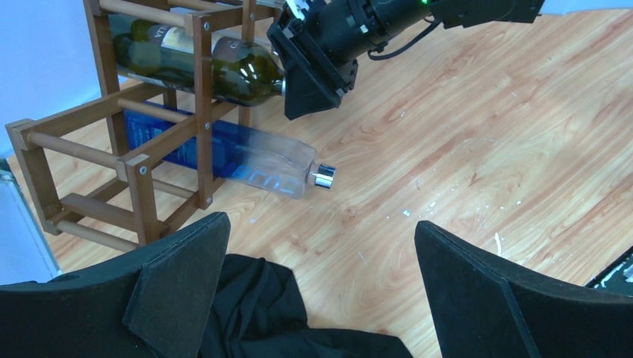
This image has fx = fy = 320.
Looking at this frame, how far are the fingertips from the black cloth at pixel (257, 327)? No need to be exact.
32 cm in a straight line.
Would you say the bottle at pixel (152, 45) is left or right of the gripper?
Hmm, left.
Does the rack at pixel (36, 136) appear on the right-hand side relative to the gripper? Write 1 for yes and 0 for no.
0
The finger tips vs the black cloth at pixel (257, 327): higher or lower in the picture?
In the picture, the finger tips appear higher than the black cloth at pixel (257, 327).
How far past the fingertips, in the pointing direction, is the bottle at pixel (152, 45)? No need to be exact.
Roughly 25 cm.
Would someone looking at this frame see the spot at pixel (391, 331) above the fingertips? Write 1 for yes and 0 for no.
0.
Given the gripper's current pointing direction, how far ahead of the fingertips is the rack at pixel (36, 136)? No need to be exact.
Approx. 12 cm.
